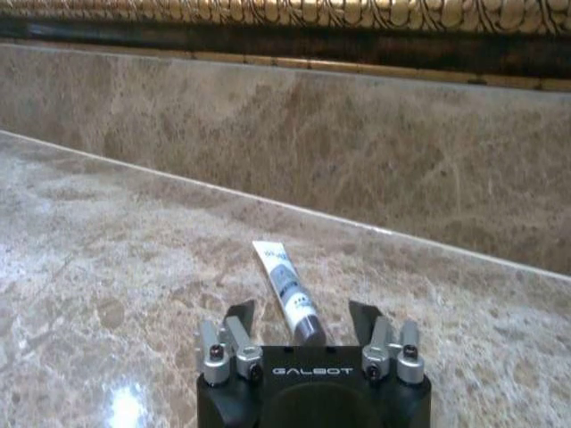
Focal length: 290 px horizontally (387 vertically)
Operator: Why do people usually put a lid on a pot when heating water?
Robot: A lid keeps the heat in, so the water boils faster.
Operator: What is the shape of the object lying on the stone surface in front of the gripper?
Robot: It is a long, narrow shape that is flat at one end and has a rounded cap at the other.
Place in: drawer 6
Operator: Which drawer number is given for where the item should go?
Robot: The item should go in drawer 6.
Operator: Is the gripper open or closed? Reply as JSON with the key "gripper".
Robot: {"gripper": "open"}
Operator: Along the viewing direction, how far away is the white tube at (283, 276) in mm? Leave out the unit.
Robot: 250
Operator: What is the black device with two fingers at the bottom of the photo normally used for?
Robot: Gripping and picking up objects
